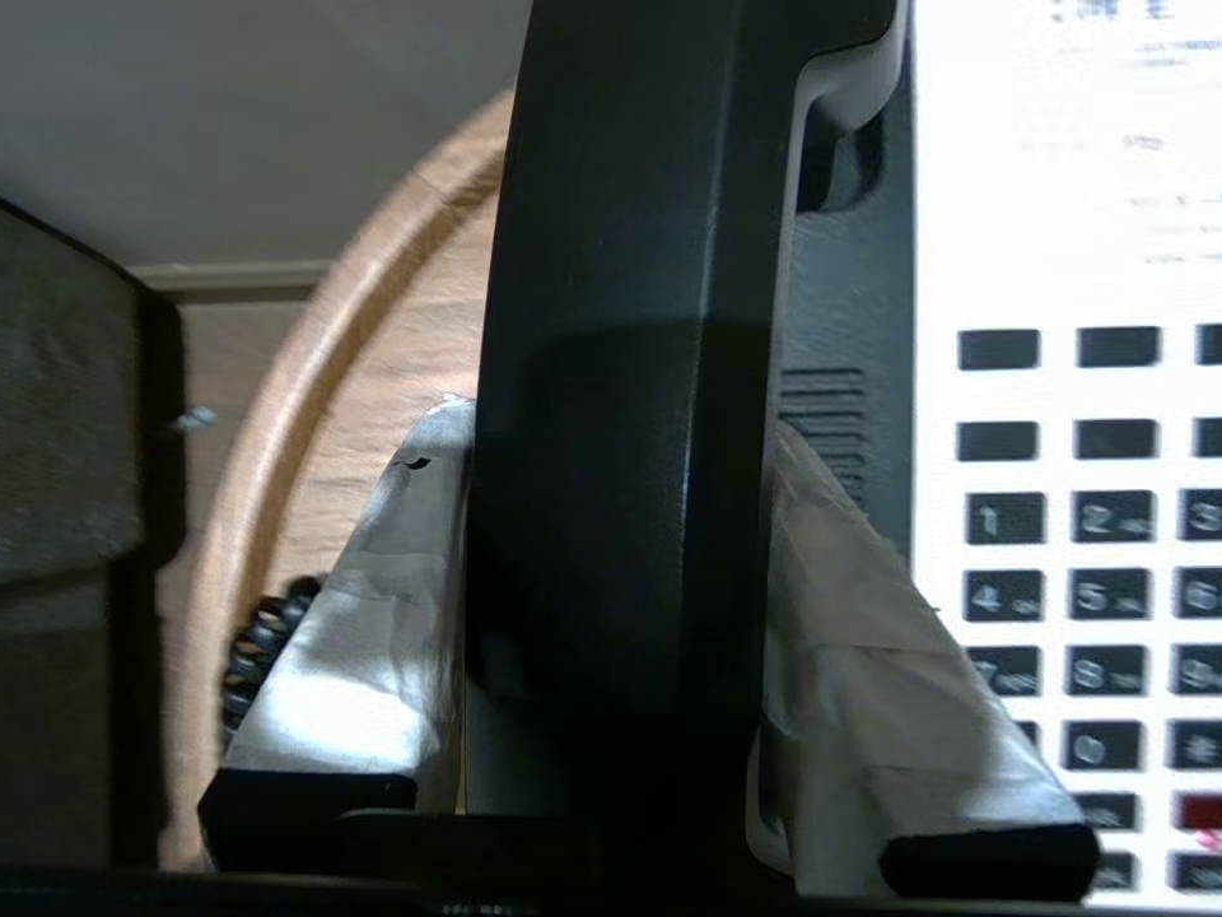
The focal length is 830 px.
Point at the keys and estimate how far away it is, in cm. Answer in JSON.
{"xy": [1109, 599], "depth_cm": 17.2}
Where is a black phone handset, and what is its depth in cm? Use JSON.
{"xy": [626, 320], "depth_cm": 10.5}
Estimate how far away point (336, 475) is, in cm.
21.9
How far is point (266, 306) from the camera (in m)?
0.860
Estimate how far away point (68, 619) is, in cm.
64.6
